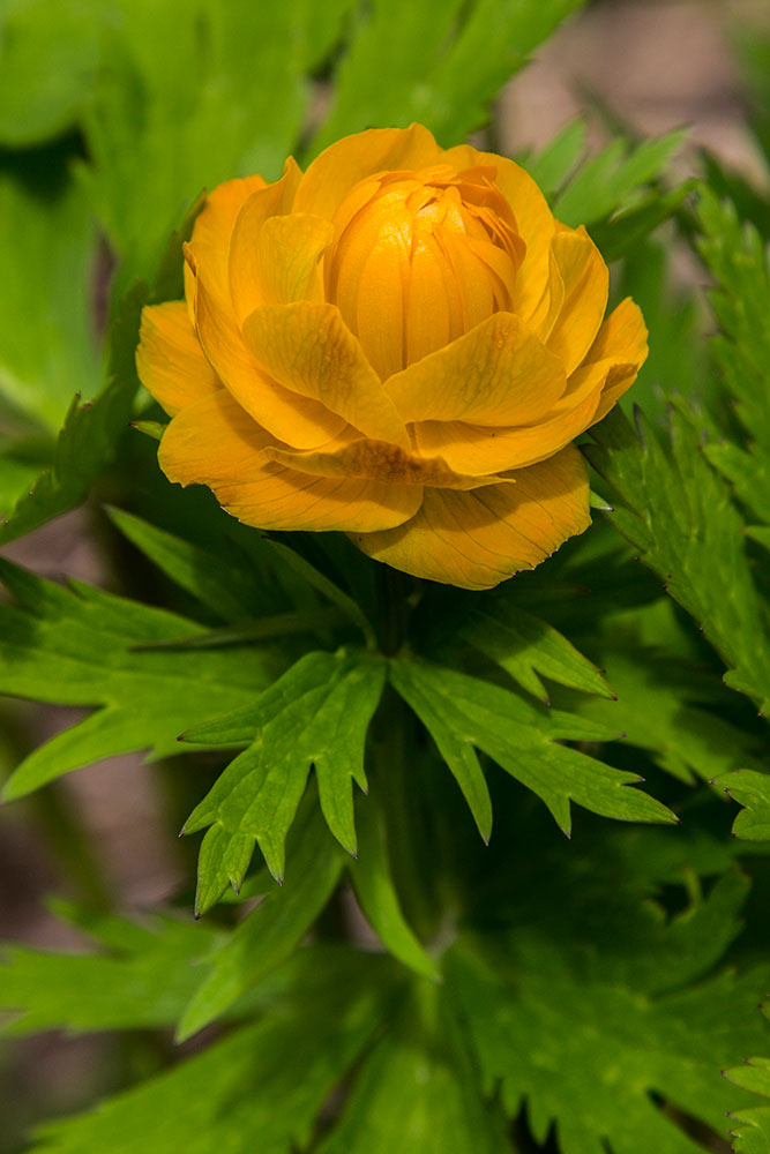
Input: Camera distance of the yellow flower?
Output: 0.159 m
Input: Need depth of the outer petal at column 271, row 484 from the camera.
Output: 0.162 m
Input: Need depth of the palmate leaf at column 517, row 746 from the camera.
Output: 0.174 m
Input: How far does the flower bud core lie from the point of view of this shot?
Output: 0.157 m
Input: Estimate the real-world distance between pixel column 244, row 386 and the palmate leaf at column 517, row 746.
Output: 0.046 m
